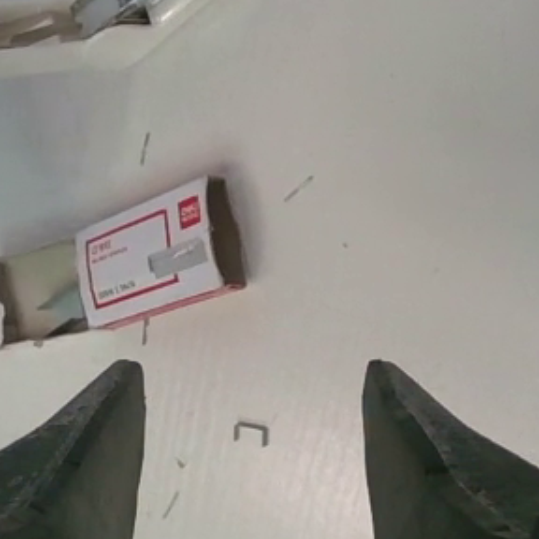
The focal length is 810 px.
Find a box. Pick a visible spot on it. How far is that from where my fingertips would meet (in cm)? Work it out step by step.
Where the fingertips would meet: at (251, 376), depth ~ 14.9 cm
Box: at (152, 262), depth ~ 27.9 cm
Forward = object depth - fingertip depth = 27.9 - 14.9 = 13.0 cm
Right of the fingertips ~ -3.6 cm
Down from the fingertips ~ -2.4 cm
Distance = sqrt(forward**2 + right**2 + down**2) = sqrt(13.0**2 + (-3.6)**2 + (-2.4)**2) = 13.7 cm
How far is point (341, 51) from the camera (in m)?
0.250
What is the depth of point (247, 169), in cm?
27.2
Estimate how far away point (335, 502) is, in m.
0.253
